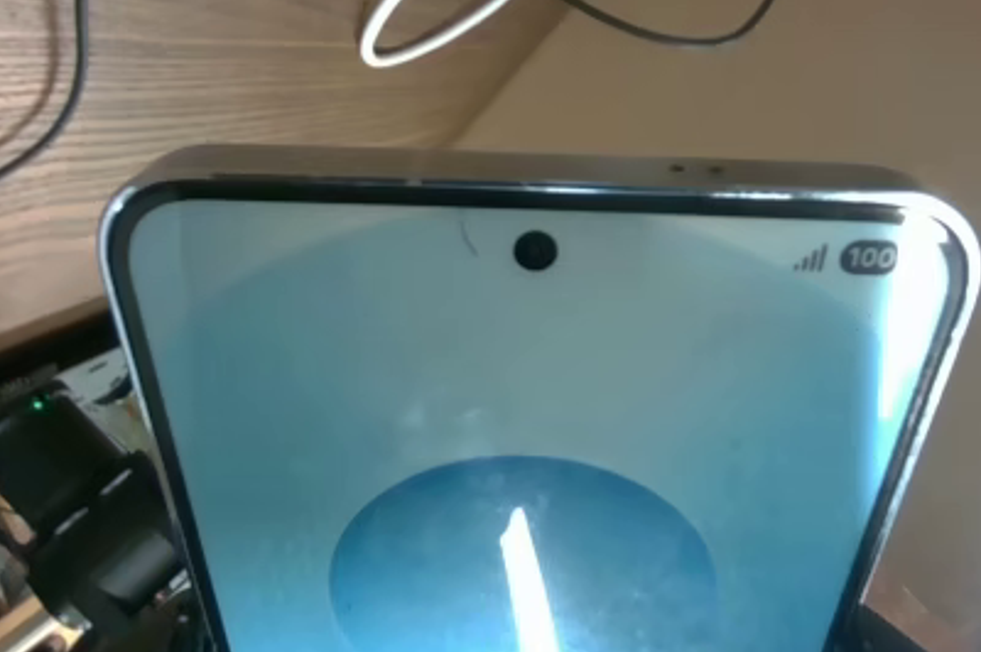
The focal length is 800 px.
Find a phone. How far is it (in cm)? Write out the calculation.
Location: (538, 383)
Edges: (165, 468), (911, 468)
Size in pixels = 911 - 165 = 746 px
Real size: about 6.9 cm
Depth = focal length * real size / size in pixels = 800 * 6.9 / 746 = 7.4 cm
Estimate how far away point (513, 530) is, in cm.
7.7
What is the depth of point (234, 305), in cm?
6.6
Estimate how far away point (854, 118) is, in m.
0.733
